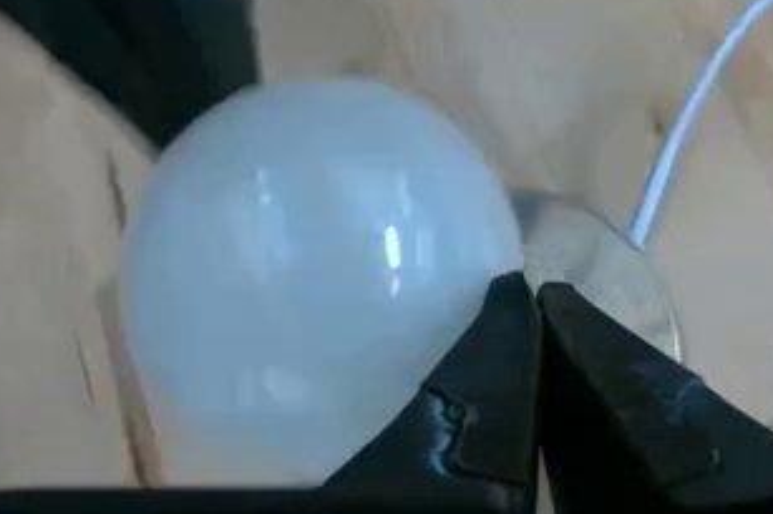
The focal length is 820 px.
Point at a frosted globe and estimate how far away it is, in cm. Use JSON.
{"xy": [323, 240], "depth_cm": 11.1}
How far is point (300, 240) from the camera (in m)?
0.111
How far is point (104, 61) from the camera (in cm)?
13.5
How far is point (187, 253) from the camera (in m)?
0.116
